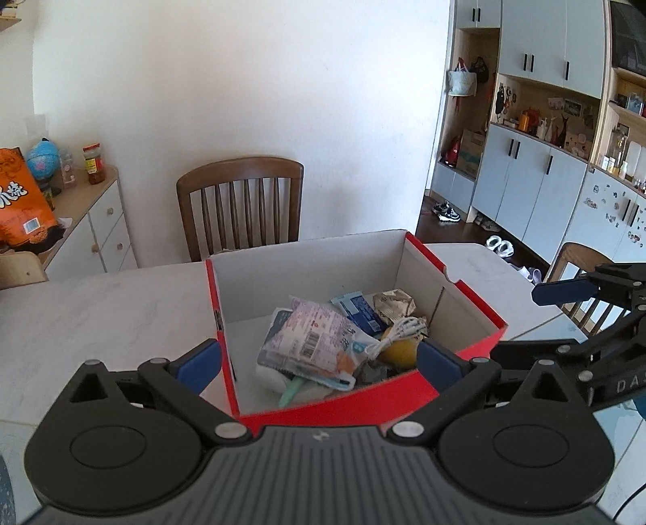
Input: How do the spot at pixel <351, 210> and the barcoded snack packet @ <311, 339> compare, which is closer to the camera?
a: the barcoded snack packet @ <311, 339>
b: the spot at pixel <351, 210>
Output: a
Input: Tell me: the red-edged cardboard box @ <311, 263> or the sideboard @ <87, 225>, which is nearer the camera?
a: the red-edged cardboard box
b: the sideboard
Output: a
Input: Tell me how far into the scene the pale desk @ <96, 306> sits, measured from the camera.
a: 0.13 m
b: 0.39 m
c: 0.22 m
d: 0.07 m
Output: b
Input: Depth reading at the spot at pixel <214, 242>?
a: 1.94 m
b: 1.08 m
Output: b
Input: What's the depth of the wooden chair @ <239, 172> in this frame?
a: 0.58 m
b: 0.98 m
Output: b
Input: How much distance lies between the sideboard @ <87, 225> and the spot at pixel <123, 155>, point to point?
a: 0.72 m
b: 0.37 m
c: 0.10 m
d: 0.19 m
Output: b
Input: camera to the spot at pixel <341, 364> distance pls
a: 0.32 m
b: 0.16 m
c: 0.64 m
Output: a
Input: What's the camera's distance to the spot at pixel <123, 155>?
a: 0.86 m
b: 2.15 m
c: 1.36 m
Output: a
